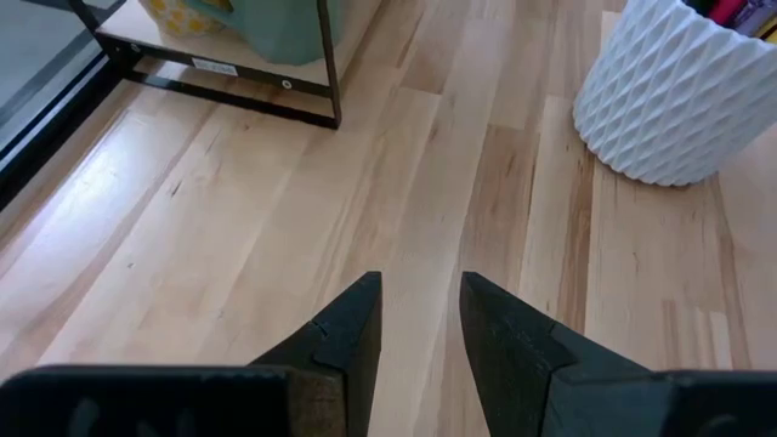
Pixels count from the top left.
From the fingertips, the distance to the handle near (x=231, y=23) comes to 25.9cm.
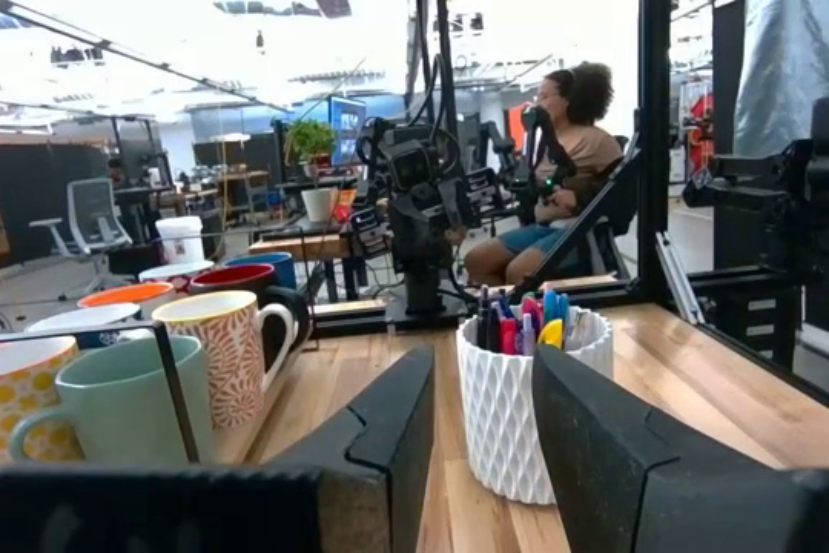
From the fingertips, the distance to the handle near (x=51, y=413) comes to 32.8cm.
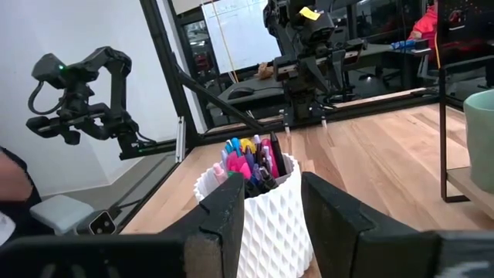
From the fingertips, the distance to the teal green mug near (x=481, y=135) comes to 26.8cm.
